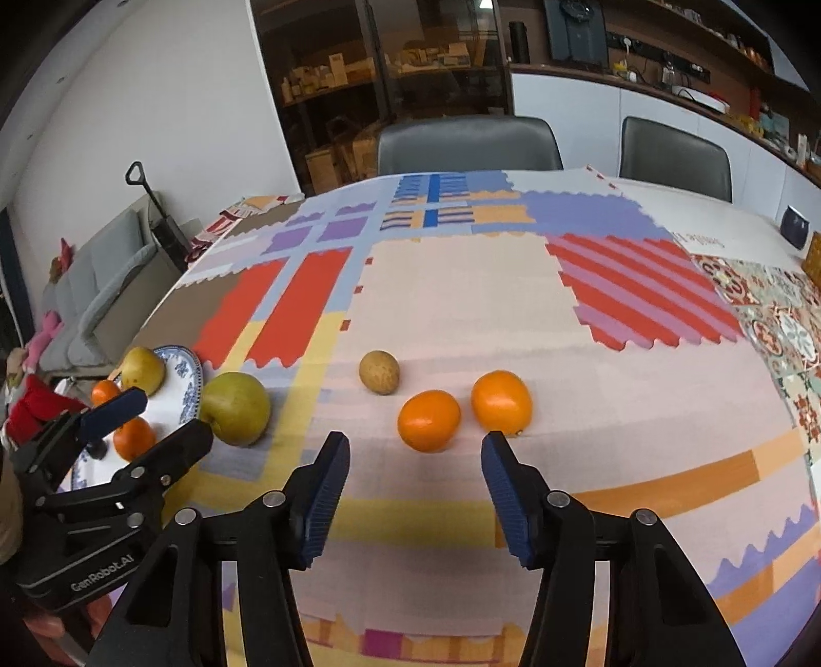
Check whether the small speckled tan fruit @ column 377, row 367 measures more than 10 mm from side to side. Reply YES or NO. YES
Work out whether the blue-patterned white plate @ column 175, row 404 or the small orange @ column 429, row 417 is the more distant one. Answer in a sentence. In this photo, of the blue-patterned white plate @ column 175, row 404 and the small orange @ column 429, row 417, the more distant one is the blue-patterned white plate.
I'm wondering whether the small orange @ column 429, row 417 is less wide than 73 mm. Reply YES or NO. YES
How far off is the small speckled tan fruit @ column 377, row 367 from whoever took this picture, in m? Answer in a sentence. The range from the camera to the small speckled tan fruit @ column 377, row 367 is 0.189 m.
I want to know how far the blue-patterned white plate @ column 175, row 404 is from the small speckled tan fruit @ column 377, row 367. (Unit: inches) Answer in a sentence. From the blue-patterned white plate @ column 175, row 404 to the small speckled tan fruit @ column 377, row 367 it is 7.5 in.
